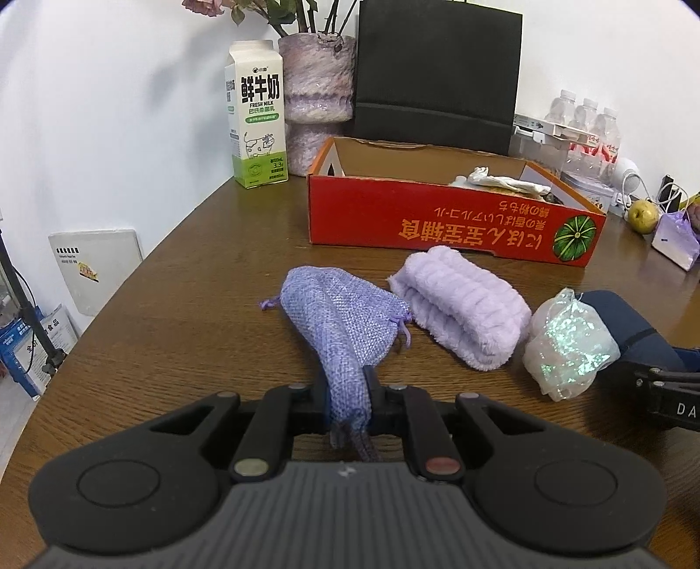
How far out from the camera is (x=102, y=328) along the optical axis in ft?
0.681

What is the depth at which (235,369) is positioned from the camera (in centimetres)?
18.9

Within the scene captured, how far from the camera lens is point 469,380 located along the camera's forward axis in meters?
0.186

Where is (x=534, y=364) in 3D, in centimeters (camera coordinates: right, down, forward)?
(10.8, 4.2, 16.4)

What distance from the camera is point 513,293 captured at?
192 millimetres

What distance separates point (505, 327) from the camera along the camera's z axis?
17.3 cm

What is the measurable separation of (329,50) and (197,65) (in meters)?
0.304

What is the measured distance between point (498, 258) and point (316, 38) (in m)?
0.385

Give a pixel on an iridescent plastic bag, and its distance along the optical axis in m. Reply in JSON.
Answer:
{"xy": [569, 346], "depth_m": 0.147}

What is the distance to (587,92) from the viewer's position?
1.443 feet

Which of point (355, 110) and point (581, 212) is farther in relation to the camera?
point (355, 110)

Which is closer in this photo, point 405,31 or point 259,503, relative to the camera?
point 259,503

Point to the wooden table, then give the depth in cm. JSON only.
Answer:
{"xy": [184, 307], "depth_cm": 23.5}

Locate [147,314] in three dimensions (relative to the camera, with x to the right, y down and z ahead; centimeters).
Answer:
(-15.9, 1.8, 22.4)

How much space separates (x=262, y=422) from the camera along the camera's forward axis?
3.05 inches

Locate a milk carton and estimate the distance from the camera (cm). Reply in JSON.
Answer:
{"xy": [256, 114], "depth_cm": 40.2}

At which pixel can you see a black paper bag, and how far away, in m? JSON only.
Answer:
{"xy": [433, 75], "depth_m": 0.397}

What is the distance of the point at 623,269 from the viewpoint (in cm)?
31.8

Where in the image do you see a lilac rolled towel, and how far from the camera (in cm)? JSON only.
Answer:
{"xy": [460, 307], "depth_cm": 18.3}

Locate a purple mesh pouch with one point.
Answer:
[337,315]

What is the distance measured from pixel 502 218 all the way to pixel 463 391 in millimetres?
184

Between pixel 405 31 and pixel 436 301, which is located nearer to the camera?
pixel 436 301

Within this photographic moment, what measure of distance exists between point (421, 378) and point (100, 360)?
222 millimetres
